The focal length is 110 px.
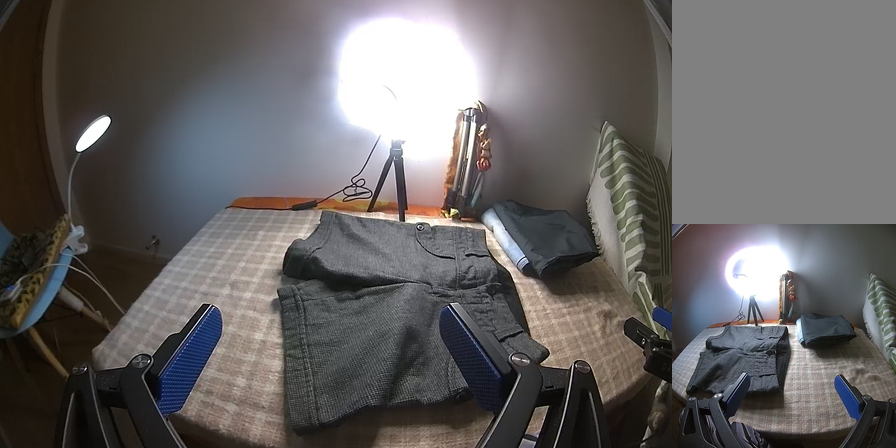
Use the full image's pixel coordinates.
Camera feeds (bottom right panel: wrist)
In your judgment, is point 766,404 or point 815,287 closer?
point 766,404

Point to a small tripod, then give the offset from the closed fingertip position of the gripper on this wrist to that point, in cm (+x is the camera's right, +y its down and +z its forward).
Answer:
[754,313], offset (-18.6, -17.8, 48.6)

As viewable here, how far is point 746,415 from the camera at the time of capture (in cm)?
20.7

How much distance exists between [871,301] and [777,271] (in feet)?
1.97

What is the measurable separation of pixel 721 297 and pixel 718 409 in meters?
0.81

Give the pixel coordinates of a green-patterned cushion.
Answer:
(894, 327)

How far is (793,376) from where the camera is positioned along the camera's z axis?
1.047ft

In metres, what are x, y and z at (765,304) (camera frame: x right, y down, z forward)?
(-0.125, -0.210, 0.671)

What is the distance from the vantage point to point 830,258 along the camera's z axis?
18.57 inches

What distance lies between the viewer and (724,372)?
12.07 inches

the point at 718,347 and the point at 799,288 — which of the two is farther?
the point at 799,288

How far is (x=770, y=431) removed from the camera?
172 millimetres

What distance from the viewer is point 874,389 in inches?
8.89

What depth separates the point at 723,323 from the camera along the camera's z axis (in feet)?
2.44

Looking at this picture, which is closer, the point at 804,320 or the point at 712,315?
the point at 804,320

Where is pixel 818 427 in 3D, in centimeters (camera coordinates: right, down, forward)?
(7.9, 21.7, 17.4)

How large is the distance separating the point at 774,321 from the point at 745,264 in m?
0.43

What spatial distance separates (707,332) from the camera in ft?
2.08

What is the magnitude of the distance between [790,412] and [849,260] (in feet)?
2.69
